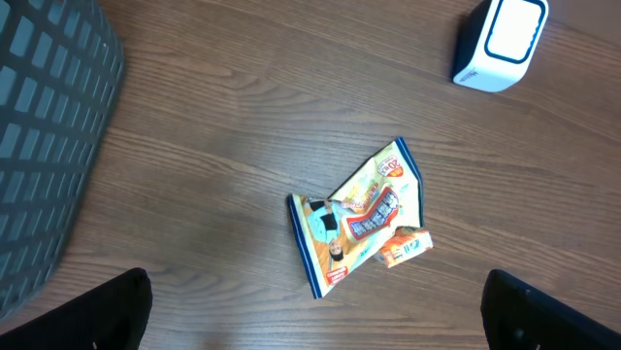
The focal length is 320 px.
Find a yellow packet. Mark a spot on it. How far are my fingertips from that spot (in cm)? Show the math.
Where the fingertips would meet: at (309, 287), depth ≈ 9.5 cm
Yellow packet: at (345, 224), depth ≈ 42.0 cm
Forward = object depth − fingertip depth = 42.0 − 9.5 = 32.5 cm
Right of the fingertips ≈ 4.6 cm
Down from the fingertips ≈ 3.0 cm
Total distance = √(forward² + right² + down²) = √(32.5² + 4.6² + 3.0²) = 33.0 cm
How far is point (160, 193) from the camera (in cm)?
42.5
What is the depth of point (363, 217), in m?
0.430
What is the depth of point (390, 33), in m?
0.490
